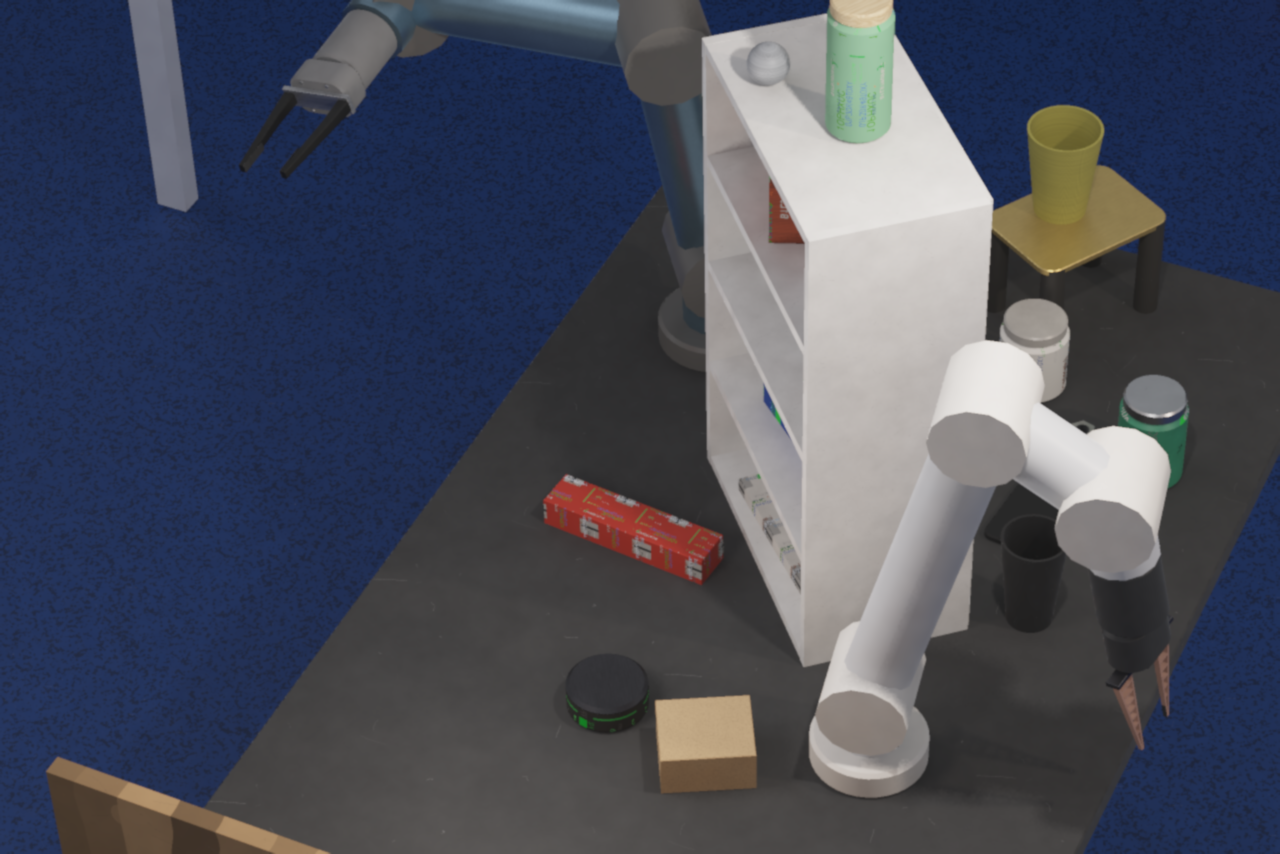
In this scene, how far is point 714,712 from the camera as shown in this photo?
356.8cm

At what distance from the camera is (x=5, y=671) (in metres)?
4.797

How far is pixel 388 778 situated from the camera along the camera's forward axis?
357.8 centimetres

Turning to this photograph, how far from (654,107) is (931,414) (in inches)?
20.65

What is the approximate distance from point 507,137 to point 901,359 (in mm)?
2293

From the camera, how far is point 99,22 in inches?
232.10

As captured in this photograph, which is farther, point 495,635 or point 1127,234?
point 1127,234

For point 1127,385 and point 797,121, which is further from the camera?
point 1127,385

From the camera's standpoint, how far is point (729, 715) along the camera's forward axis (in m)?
3.565

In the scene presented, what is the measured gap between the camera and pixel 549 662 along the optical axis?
3.693 m

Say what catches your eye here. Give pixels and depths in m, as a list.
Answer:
- ball (768,63): 3.445 m

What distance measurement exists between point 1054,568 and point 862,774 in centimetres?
30.9

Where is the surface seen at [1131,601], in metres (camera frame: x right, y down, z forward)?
(0.456, 0.162, 3.299)

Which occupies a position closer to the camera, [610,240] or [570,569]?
[570,569]

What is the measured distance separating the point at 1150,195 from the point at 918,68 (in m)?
0.479

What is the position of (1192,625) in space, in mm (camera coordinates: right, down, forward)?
(581, 209, 3735)

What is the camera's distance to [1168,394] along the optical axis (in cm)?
380.9

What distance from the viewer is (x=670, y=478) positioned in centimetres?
389.5
